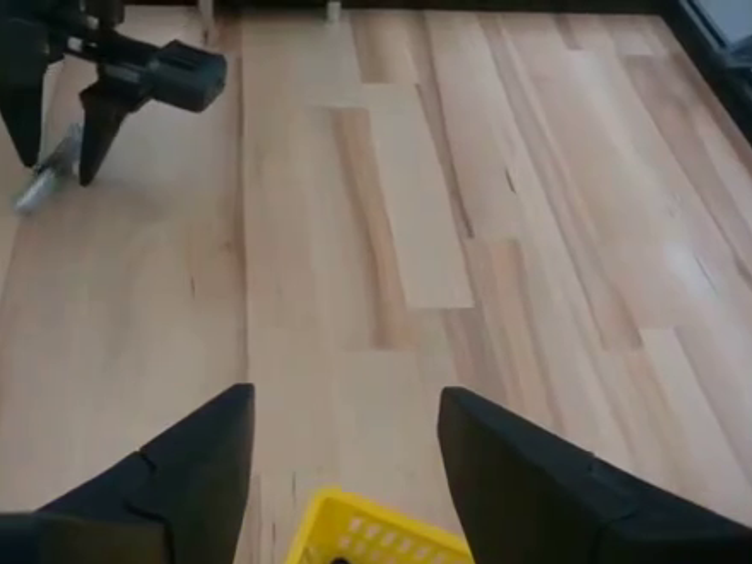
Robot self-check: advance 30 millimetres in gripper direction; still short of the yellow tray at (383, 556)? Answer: Yep
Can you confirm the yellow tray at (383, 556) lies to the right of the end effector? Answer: Yep
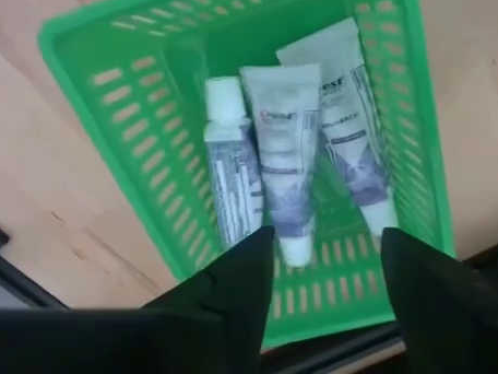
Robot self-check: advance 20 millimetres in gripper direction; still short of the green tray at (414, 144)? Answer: Yep
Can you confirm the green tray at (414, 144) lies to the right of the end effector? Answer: Yep
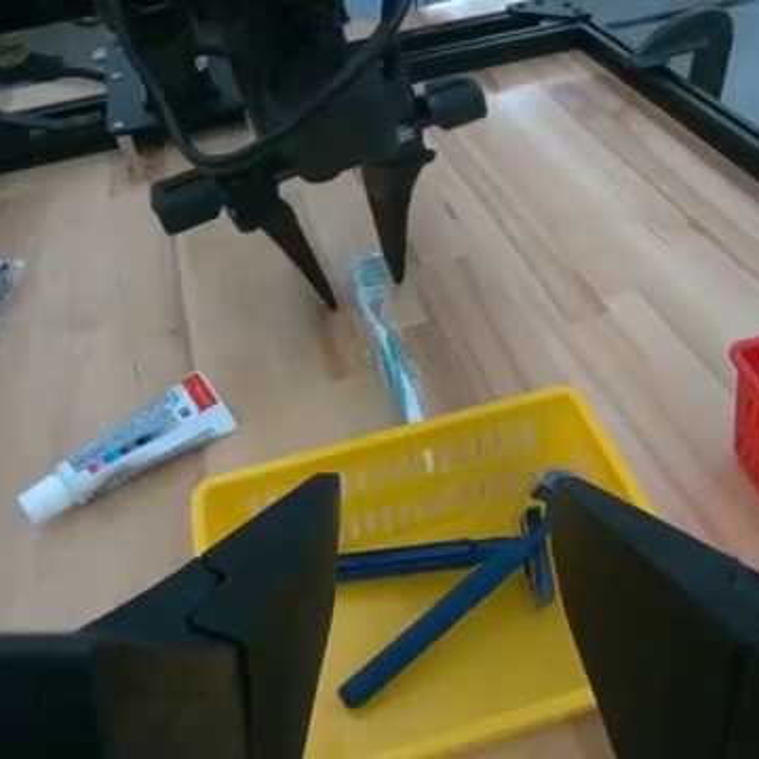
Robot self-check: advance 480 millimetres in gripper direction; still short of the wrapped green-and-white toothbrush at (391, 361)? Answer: Nope
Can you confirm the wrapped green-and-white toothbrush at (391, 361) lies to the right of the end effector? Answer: Nope
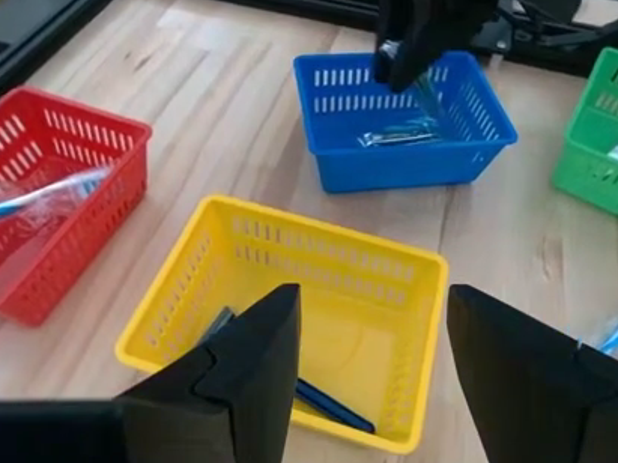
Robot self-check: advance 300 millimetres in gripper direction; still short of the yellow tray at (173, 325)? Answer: Nope
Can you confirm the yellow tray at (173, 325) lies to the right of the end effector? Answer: Nope
